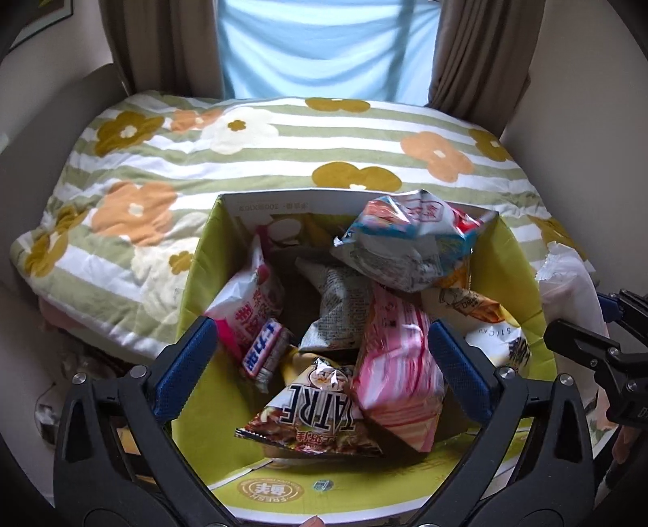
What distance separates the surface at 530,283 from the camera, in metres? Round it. 0.18 m or so.
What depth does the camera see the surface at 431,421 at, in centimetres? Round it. Looks like 13 cm.
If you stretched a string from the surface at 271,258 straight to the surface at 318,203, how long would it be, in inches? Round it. Around 3 in.
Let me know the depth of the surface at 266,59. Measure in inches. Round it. Depth: 35 in.
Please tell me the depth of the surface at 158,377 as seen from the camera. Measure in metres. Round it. I'd estimate 0.06 m.
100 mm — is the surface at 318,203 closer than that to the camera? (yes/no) No.
